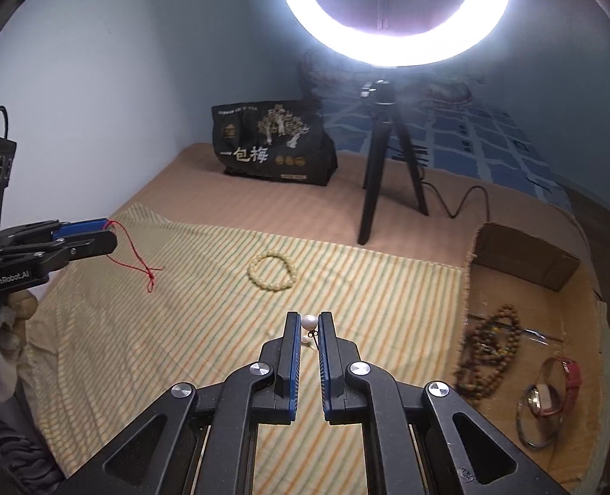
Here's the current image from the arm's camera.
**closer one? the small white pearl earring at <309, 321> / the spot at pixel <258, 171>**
small white pearl earring at <309, 321>

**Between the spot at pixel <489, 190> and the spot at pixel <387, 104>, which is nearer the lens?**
spot at pixel <387, 104>

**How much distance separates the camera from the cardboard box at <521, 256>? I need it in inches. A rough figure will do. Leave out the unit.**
8

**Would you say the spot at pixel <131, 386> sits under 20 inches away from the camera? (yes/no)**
yes

